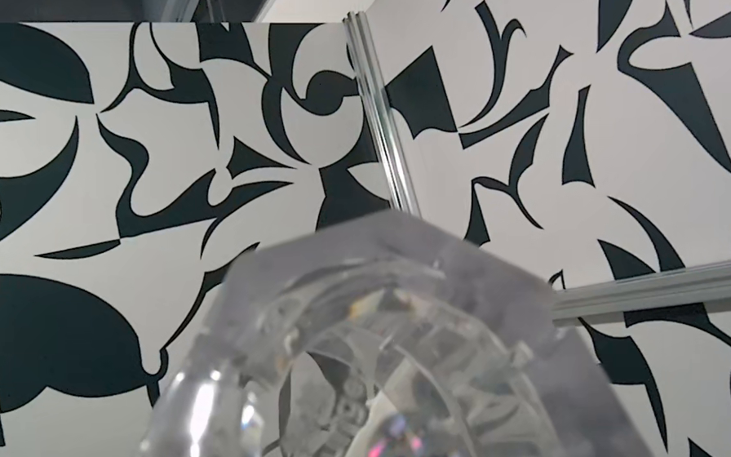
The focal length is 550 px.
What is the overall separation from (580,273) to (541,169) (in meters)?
0.132

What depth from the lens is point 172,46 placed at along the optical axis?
799mm

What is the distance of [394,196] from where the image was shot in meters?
0.952

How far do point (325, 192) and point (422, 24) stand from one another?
0.289 metres

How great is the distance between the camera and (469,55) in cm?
78.6

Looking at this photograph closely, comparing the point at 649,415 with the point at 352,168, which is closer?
the point at 649,415

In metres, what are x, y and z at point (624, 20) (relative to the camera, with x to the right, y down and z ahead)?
(0.277, -0.211, 0.603)

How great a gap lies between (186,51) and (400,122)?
0.368 meters

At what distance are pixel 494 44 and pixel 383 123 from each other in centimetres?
25.8

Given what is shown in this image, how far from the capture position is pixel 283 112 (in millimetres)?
876

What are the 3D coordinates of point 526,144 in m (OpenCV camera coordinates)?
(0.210, -0.107, 0.741)

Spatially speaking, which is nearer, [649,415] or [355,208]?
[649,415]

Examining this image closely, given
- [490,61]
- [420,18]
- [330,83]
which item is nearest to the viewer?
[490,61]

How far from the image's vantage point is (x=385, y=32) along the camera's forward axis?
0.927 m

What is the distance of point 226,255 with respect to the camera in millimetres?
786

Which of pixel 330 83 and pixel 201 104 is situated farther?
pixel 330 83

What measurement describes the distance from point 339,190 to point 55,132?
42.7 centimetres

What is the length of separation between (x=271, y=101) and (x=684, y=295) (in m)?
0.609

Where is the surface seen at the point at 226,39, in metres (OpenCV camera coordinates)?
(-0.225, -0.283, 0.848)

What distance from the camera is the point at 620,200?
65.2 centimetres

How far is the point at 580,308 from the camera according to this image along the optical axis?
709 millimetres

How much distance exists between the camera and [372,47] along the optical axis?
3.143ft

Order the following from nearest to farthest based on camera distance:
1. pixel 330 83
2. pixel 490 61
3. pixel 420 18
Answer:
pixel 490 61
pixel 420 18
pixel 330 83
